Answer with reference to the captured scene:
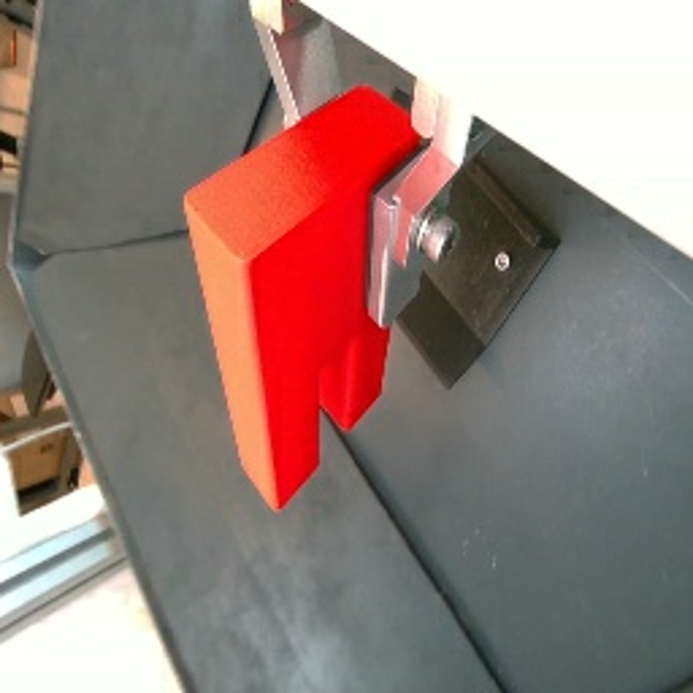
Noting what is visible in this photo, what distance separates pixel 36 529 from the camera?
0.417 metres

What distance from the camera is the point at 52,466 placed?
223.4 centimetres

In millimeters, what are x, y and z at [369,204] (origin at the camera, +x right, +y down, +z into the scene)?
(8, -28, 111)

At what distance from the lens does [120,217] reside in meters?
0.486

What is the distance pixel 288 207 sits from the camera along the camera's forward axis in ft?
0.324

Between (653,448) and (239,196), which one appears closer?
(239,196)

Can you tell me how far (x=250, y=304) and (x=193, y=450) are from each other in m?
0.350

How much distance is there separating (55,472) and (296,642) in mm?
2445

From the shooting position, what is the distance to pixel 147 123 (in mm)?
440

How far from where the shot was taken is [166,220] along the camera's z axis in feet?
1.597

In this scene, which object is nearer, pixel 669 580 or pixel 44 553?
pixel 669 580

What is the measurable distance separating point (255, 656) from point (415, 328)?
9.74 inches

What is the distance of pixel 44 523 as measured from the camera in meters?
0.423

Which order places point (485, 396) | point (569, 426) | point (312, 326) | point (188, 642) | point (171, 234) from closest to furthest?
point (312, 326) → point (569, 426) → point (485, 396) → point (188, 642) → point (171, 234)

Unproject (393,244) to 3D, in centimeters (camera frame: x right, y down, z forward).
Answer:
(1.5, -2.0, 11.3)

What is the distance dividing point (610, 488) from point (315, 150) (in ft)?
0.947

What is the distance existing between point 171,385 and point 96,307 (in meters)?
0.124

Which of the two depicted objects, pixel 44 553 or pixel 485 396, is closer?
pixel 485 396

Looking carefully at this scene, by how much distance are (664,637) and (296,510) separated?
28.2 cm

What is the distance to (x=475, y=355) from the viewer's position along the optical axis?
321mm

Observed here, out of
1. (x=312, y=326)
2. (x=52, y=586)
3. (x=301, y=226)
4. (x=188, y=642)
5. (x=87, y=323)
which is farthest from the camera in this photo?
(x=87, y=323)

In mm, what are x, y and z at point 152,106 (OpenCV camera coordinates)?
(-191, -186, 432)

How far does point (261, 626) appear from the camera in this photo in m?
0.364
